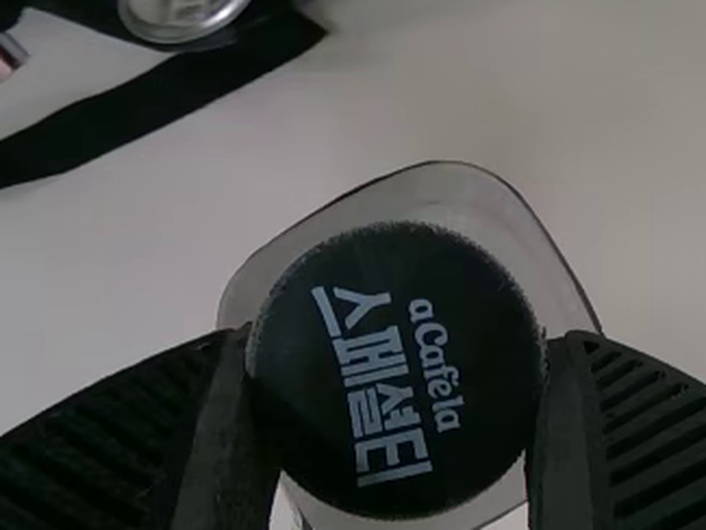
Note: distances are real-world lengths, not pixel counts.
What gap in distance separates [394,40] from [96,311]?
0.167m

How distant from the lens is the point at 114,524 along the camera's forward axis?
0.272 feet

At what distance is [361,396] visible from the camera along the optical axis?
0.104m

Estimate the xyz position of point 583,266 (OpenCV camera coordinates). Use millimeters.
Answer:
(97, 0, 352)

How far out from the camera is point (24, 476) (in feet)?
0.293

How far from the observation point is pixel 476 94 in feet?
1.205

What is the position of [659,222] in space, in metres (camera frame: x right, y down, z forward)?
(0.131, -0.018, 0.355)

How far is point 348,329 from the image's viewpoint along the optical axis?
105 millimetres

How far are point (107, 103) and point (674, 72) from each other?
0.797 ft

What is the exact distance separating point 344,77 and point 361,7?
1.29 inches

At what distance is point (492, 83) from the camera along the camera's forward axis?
0.368 m

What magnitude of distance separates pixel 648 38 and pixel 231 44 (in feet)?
0.592

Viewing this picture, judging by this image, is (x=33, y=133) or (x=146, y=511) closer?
(x=146, y=511)

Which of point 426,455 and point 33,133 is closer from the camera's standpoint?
point 426,455

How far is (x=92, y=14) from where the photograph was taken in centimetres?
32.4

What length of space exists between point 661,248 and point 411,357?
27.9 centimetres

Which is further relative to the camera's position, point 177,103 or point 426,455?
point 177,103

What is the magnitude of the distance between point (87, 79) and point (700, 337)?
27.7 centimetres

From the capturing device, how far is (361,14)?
375 millimetres

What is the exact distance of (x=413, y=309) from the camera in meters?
0.104

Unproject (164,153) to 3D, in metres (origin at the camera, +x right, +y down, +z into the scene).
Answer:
(-0.076, -0.046, 0.366)
